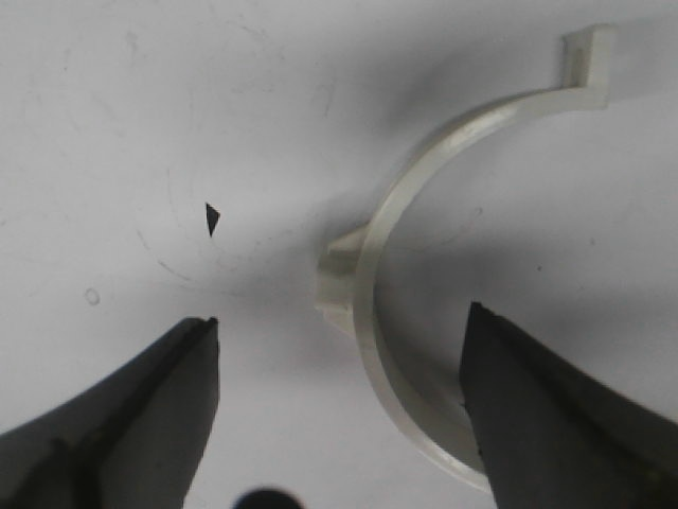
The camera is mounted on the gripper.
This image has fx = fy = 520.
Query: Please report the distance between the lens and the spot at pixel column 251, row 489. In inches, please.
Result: 7.5 inches
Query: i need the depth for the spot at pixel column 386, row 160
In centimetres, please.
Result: 16.2 centimetres
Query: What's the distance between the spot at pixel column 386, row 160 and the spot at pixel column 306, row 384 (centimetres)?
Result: 8.2 centimetres
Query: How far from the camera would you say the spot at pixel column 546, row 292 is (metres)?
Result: 0.164 metres
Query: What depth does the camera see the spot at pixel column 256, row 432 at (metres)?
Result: 0.186 metres
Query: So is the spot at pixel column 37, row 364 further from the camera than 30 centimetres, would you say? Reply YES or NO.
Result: NO
